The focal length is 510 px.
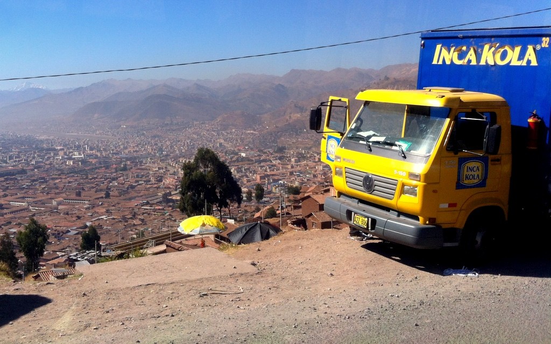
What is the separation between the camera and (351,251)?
766 cm

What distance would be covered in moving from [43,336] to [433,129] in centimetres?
484

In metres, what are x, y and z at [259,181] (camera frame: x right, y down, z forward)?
(-1.23, 0.75, 38.00)

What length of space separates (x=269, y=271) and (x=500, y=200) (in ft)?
10.7

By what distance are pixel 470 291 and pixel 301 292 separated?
1.94m

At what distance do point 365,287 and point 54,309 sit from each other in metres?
3.50

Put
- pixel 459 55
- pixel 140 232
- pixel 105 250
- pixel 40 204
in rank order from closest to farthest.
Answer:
pixel 459 55
pixel 105 250
pixel 140 232
pixel 40 204

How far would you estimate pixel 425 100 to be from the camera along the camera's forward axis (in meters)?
6.40

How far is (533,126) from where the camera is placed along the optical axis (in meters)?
6.60

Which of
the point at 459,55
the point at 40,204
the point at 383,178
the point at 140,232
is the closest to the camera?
the point at 383,178

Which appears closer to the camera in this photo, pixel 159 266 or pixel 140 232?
pixel 159 266

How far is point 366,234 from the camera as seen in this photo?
750cm

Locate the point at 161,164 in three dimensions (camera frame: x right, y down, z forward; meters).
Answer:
(-12.80, -0.88, 57.00)

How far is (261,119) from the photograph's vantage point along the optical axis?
69312mm

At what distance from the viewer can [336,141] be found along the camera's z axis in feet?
27.0

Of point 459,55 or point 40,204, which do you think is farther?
point 40,204

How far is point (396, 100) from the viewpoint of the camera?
22.3 ft

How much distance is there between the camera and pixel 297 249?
26.9 ft

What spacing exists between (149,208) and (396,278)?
31045 millimetres

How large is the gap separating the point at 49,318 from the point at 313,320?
8.71 ft

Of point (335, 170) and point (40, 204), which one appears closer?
point (335, 170)

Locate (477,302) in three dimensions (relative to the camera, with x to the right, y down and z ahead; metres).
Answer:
(2.15, 1.39, 5.41)

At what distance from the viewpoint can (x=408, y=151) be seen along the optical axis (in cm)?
632
